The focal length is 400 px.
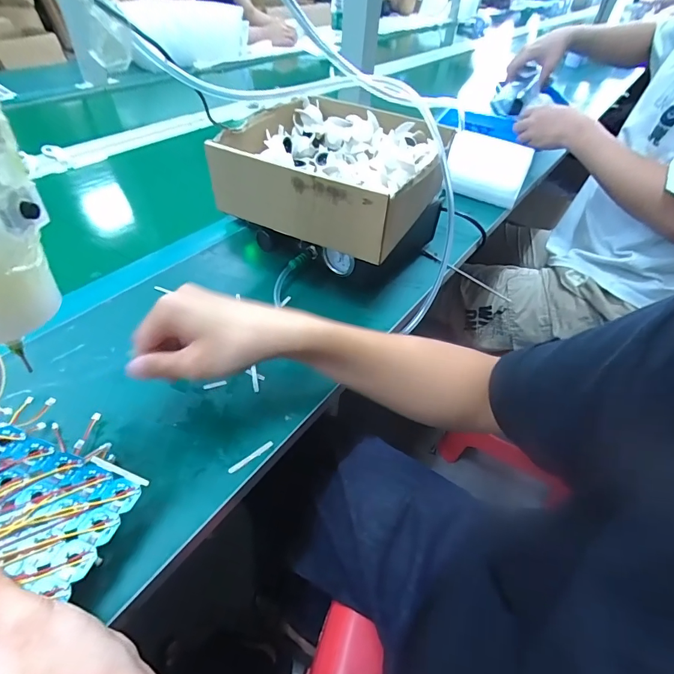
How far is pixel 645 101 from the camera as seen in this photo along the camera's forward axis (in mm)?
617

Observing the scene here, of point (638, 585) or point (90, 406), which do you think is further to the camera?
point (90, 406)

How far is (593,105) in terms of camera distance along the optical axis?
1192 mm

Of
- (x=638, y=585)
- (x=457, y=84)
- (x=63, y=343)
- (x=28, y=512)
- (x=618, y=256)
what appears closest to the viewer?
(x=638, y=585)

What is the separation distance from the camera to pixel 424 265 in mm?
509

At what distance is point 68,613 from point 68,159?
655 millimetres

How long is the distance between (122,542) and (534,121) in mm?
818

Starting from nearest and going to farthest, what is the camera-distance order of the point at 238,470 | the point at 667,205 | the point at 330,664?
the point at 238,470
the point at 330,664
the point at 667,205

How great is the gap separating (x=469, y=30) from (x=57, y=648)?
228.4 cm

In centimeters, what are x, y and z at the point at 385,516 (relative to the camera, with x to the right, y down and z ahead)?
(5.3, 19.7, 42.8)

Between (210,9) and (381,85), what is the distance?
105.6 cm

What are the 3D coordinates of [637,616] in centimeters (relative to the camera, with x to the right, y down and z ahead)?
(14.8, 13.8, 19.0)

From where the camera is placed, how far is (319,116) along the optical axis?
489 millimetres

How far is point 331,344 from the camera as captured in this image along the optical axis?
11.37 inches

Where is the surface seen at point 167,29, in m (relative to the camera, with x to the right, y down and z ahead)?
(-0.457, -0.824, 1.118)

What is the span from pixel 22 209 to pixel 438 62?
1.561m

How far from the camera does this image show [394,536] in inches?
16.43

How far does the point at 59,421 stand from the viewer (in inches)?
12.16

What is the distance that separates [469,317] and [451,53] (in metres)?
1.117

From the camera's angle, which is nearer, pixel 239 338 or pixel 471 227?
pixel 239 338

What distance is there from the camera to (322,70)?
133.0 cm

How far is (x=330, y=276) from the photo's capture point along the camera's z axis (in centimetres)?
45.5

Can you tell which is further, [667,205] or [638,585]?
[667,205]
